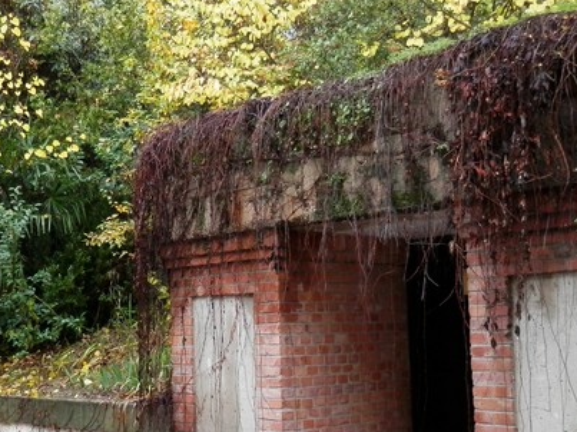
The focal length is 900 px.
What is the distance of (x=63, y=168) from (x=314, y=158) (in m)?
5.25

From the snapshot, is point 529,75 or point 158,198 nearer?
point 529,75

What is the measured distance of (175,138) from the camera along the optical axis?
686 centimetres

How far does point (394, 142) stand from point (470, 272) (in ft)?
3.08

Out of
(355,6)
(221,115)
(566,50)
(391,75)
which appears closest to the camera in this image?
(566,50)

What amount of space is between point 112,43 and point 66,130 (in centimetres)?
135

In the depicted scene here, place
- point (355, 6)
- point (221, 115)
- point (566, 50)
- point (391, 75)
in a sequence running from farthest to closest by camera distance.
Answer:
point (355, 6) > point (221, 115) > point (391, 75) > point (566, 50)

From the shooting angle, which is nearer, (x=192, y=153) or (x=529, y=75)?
(x=529, y=75)

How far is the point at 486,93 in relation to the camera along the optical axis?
4941 mm

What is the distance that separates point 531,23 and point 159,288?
3.68 m

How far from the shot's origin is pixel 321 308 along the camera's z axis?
6484mm

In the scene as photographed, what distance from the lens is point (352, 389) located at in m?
6.67

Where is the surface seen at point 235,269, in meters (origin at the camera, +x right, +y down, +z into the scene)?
(-0.39, 0.39, 6.56)

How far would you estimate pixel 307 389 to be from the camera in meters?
6.33

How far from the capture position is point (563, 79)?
4.70 meters

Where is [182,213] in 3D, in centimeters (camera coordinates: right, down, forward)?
(-81, -2, 680)

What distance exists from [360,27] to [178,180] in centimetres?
400

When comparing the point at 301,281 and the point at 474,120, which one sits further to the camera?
the point at 301,281

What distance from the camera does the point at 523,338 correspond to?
16.3 feet

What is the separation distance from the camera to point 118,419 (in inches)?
296

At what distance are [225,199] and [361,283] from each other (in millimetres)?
1237

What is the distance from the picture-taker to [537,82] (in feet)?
15.6

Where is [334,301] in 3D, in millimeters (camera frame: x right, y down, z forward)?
(333, 626, 6581)
